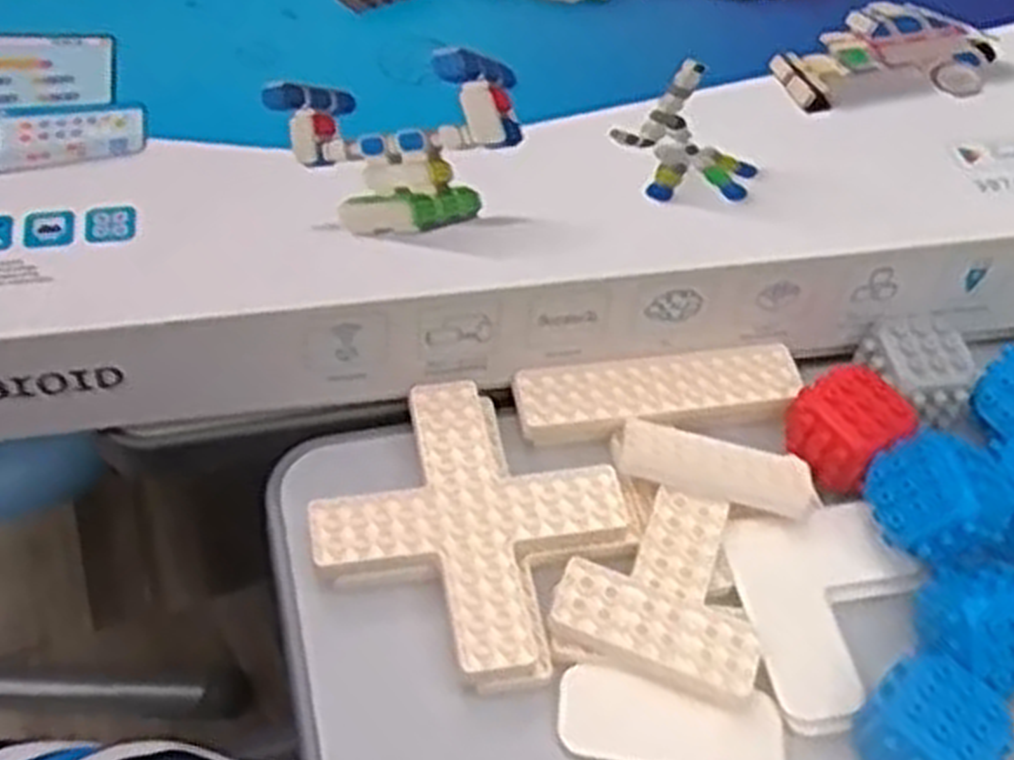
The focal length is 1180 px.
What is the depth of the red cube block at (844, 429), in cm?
40.7
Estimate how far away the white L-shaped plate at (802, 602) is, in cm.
37.9
